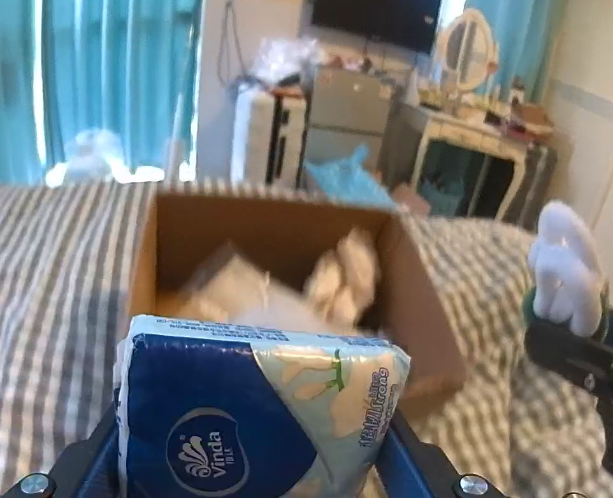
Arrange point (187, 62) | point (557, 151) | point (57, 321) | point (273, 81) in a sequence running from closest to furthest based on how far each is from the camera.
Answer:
1. point (57, 321)
2. point (273, 81)
3. point (187, 62)
4. point (557, 151)

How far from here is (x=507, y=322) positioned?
0.390 meters

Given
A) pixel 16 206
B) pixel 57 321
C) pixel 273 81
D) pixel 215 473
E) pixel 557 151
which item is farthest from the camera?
pixel 557 151

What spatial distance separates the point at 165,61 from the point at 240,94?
1.624 ft

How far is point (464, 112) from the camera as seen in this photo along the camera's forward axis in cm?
196.5

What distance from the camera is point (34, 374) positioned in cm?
24.8

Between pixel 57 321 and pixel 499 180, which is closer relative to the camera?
pixel 57 321

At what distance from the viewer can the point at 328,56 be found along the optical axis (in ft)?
5.868

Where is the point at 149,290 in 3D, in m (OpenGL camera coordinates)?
(-0.121, -0.031, -0.286)

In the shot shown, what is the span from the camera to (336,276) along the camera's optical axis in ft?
1.123

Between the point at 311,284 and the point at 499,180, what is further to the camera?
the point at 499,180

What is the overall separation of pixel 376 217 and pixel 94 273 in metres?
0.282

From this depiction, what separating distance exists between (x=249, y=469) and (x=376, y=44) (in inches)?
88.66

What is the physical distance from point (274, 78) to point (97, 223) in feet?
4.782

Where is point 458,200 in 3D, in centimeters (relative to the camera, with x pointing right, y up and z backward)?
(86.4, 29.4, -211.4)

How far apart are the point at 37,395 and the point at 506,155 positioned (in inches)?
90.89

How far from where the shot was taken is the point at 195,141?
208.3cm

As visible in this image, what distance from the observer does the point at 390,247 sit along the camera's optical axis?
35.3cm

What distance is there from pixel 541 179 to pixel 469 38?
936mm

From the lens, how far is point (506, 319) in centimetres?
39.1

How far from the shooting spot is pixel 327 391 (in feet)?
0.290

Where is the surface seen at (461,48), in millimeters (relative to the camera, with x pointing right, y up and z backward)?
(928, 1184, -1960)
